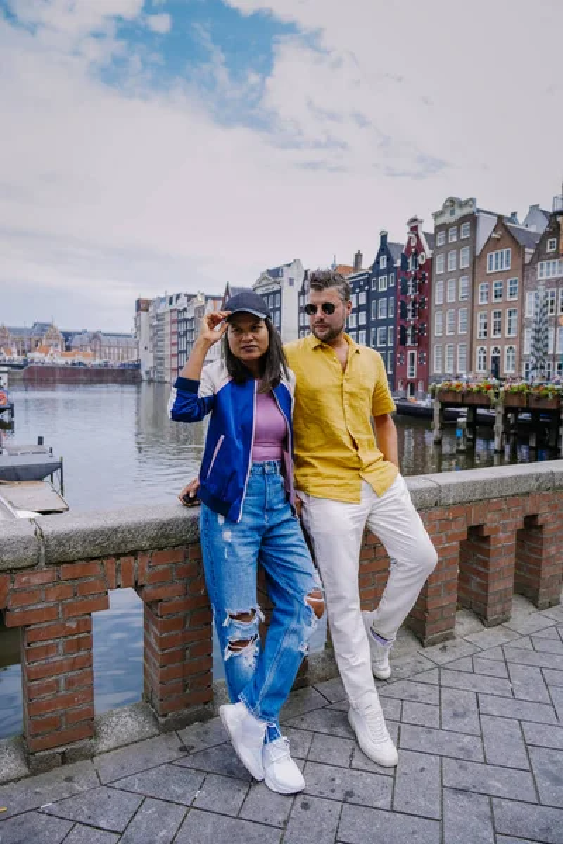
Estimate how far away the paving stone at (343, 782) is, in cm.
232.0
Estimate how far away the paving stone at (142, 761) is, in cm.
247.1
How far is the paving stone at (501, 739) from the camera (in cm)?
259.8
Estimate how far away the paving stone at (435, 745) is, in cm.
259.8
